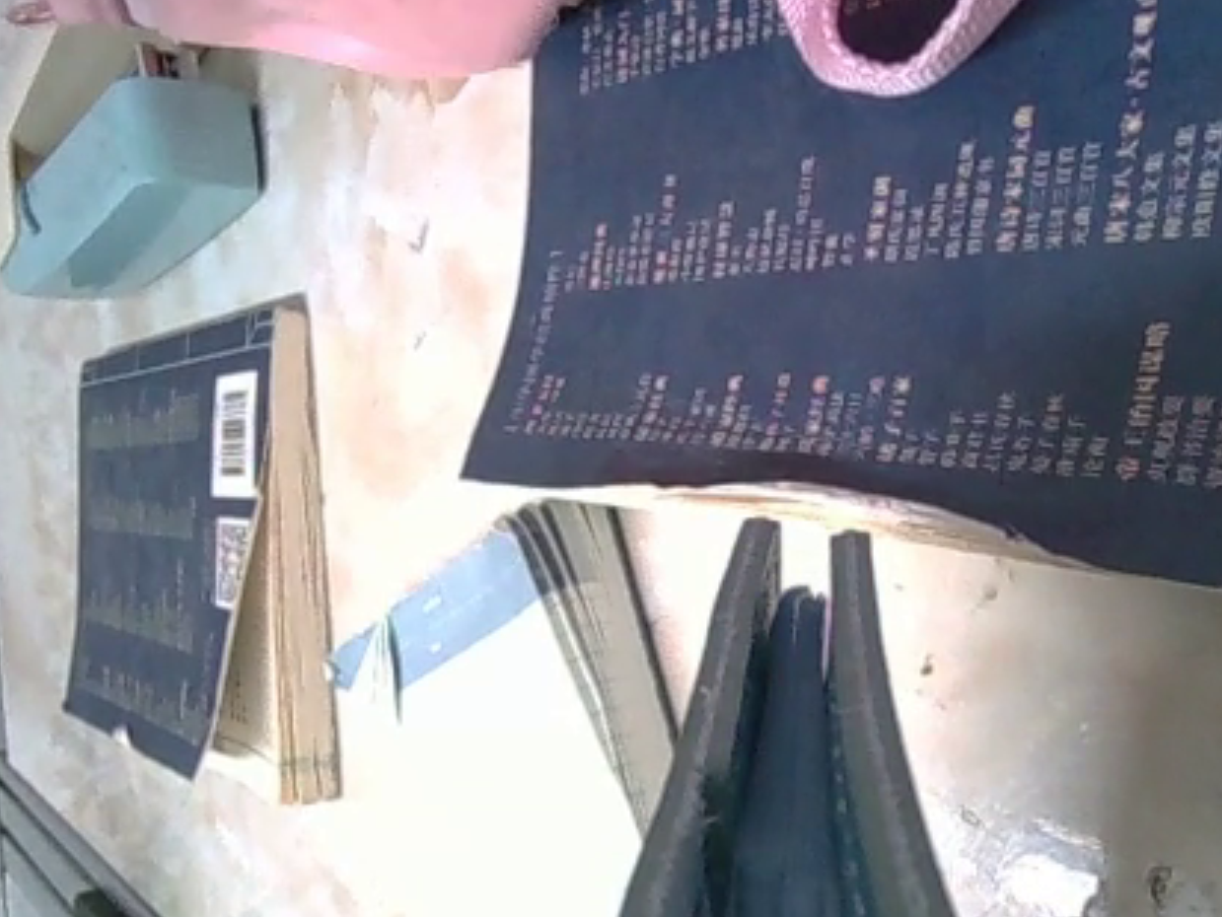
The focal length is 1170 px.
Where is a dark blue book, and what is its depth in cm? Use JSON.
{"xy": [202, 607], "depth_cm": 32.8}
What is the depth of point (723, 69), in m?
0.166
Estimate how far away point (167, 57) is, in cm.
30.9
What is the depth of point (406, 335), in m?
0.262
